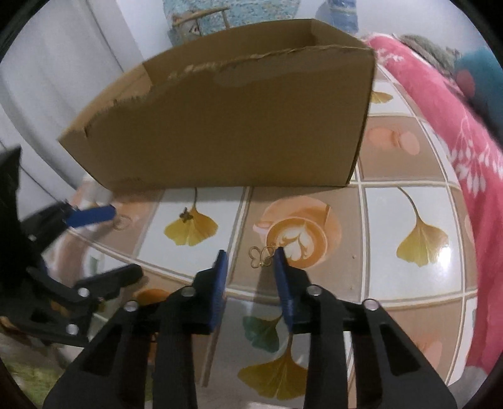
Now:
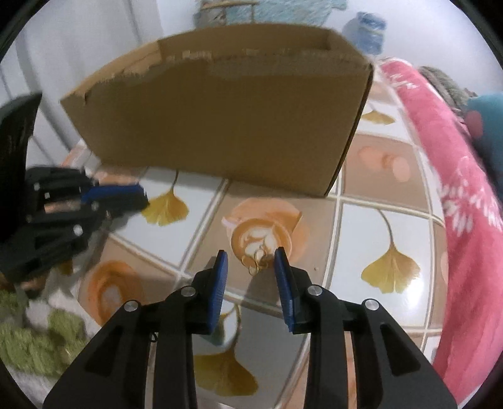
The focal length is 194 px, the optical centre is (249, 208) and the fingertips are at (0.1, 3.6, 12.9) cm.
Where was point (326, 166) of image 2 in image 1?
[344, 156]
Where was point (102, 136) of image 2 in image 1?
[109, 167]
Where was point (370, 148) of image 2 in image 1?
[376, 128]
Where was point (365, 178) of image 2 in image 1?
[380, 159]
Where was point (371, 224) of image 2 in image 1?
[395, 203]
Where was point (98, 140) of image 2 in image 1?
[106, 172]
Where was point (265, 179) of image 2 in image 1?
[286, 179]
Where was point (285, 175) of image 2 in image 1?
[306, 171]
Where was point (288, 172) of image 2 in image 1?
[309, 168]
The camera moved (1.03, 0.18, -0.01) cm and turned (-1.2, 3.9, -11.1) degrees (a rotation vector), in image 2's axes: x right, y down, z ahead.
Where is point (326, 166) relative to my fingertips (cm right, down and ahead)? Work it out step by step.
In image 1: (344, 156)
Lens distortion: too large to triangulate
Depth by eye ≈ 11.4 cm
Right of the camera ≈ 4.9 cm
Down from the camera ≈ -2.6 cm
Offset = (right, down, depth) - fingertips = (4.9, -2.6, 11.4) - (0.1, 3.6, 12.9) = (4.8, -6.2, -1.5) cm
If I closed now, would that point be between the fingertips? no
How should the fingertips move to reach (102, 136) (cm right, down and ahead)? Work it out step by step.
In image 1: (109, 167)
Lens distortion: too large to triangulate
Depth by eye ≈ 14.4 cm
Right of the camera ≈ -15.0 cm
Down from the camera ≈ -7.3 cm
Offset = (right, down, depth) - fingertips = (-15.0, -7.3, 14.4) - (0.1, 3.6, 12.9) = (-15.1, -10.9, 1.5) cm
If I closed now, would that point be between the fingertips? no
